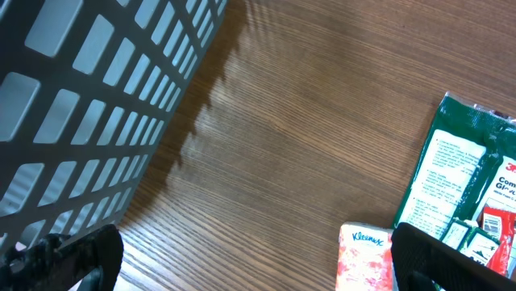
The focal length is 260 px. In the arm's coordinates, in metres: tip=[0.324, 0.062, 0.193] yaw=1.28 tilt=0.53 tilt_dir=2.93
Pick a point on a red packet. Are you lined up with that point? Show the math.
Red packet: pixel (498, 218)
Going straight down, the gripper lands at: (265, 189)
Error right in the image: about 0.240 m
Error up in the image: about -0.025 m
Image right, in the arm's axes = (cos(yaw), sin(yaw)) = (cos(1.28), sin(1.28)) = (0.287, 0.958)
Image up, in the arm's axes = (-sin(yaw), cos(yaw)) = (-0.958, 0.287)
Move = error right * image right + error up * image up = 0.240 * (0.287, 0.958) + (-0.025) * (-0.958, 0.287) = (0.093, 0.223) m
New position = tip + move = (0.324, 0.062) + (0.093, 0.223) = (0.417, 0.285) m
Distance to move = sqrt(0.093^2 + 0.223^2) = 0.242 m
Lined up (within 0.02 m)? 0.242 >= 0.02, so no
